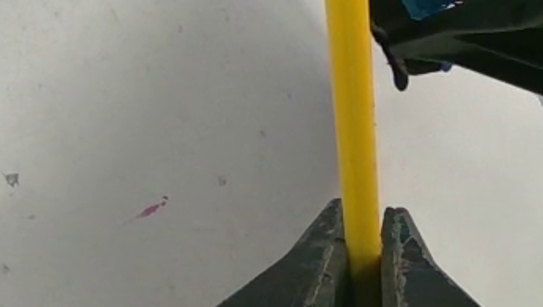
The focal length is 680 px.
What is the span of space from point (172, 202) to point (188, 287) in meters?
0.04

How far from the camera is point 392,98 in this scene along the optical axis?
1.508 feet

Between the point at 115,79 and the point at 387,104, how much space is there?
0.21 meters

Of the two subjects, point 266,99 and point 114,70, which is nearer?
point 114,70

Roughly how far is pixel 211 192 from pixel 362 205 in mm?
203

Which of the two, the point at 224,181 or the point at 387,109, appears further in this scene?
the point at 387,109

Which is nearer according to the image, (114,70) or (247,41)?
(114,70)

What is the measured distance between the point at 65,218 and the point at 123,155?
38 millimetres

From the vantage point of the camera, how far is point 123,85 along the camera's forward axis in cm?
29.8

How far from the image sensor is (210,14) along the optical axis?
0.36 meters

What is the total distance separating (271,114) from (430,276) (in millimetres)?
266

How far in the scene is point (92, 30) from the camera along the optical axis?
299 millimetres

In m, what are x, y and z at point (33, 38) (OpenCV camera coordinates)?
(-0.089, -0.044, 0.278)

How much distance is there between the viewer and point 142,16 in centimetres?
32.3

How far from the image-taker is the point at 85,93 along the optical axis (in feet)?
0.93

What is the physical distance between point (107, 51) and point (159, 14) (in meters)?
0.04

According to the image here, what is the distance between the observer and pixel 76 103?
279 millimetres

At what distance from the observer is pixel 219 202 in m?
0.31

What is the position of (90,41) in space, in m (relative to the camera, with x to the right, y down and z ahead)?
(-0.073, -0.046, 0.297)

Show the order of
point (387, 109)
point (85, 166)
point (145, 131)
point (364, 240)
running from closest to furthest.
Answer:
point (364, 240) < point (85, 166) < point (145, 131) < point (387, 109)

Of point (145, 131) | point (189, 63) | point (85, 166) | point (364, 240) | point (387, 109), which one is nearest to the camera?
point (364, 240)

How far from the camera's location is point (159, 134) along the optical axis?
0.30m

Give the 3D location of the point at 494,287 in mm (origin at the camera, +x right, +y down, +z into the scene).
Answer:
(155, 93, 457)
